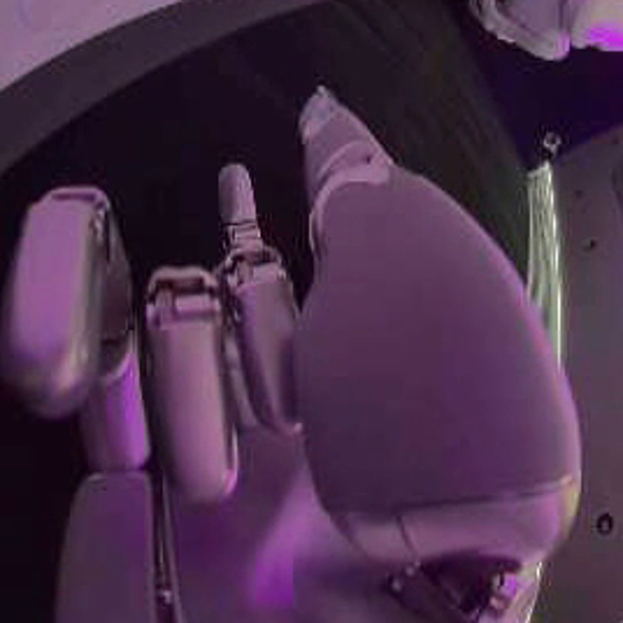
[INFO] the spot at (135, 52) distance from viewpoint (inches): 8.9
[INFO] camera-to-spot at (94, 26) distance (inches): 6.0
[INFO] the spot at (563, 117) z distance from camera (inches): 69.7
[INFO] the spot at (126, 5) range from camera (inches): 6.3
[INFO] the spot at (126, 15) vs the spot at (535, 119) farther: spot at (535, 119)
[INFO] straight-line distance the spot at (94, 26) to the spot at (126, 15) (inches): 1.2
